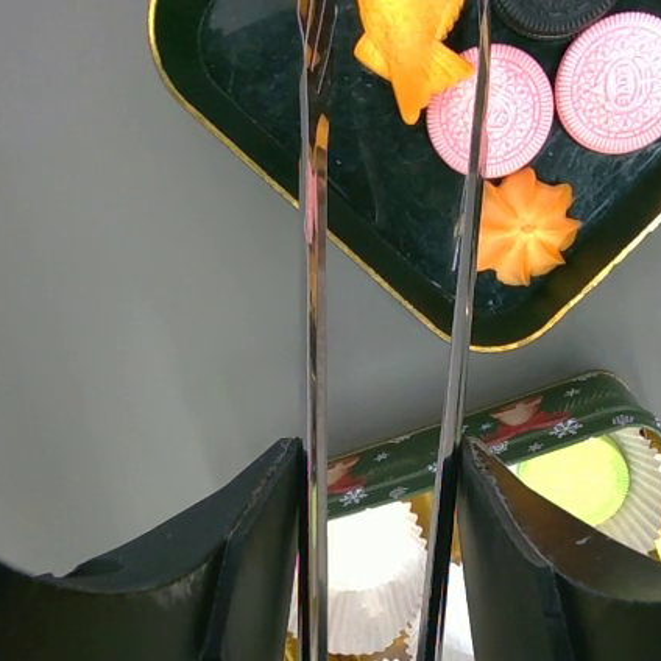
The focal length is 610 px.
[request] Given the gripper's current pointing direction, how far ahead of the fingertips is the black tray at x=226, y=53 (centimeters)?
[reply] 15.4 centimeters or so.
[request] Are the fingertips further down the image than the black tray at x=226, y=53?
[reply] Yes.
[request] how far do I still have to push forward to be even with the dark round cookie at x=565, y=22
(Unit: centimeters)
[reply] About 13.7 centimeters, forward only.
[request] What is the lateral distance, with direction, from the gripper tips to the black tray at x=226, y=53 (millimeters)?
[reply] Best guess: 57 millimeters to the left.
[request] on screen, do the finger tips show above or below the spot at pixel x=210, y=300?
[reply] The finger tips appear below the spot at pixel x=210, y=300 in the image.
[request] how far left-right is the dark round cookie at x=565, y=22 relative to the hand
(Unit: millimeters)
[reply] 61 millimeters to the right.
